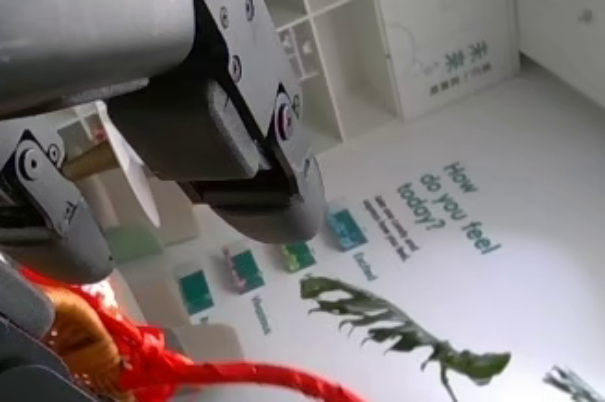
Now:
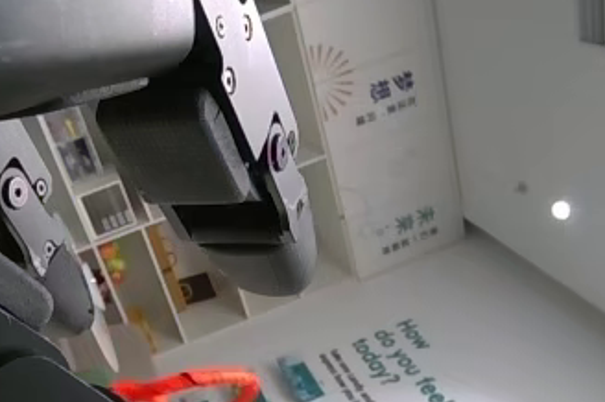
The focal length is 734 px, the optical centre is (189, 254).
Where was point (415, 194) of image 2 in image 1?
[468, 28]
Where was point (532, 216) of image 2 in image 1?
[596, 48]
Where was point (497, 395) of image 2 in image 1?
[545, 239]
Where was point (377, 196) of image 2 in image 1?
[426, 31]
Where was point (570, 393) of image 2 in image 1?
out of view
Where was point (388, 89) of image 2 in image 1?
out of view
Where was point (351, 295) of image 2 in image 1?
[396, 139]
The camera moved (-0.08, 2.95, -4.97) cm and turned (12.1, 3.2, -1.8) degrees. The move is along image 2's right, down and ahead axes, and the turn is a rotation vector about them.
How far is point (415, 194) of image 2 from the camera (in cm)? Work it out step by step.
In image 1: (468, 28)
Lens distortion: small
Corrected for the turn = (468, 28) rotated by (-12.1, -3.2, 1.8) degrees = (416, 200)
Parallax in y = 200 - 194 = 6 px, too small to triangulate
Depth by eye ~ 422.5 cm
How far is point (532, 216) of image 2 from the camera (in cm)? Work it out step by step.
In image 1: (596, 48)
Lens distortion: small
Corrected for the turn = (596, 48) rotated by (-12.1, -3.2, 1.8) degrees = (535, 223)
Parallax in y = 223 - 216 = 7 px, too small to triangulate
Depth by eye ~ 368.4 cm
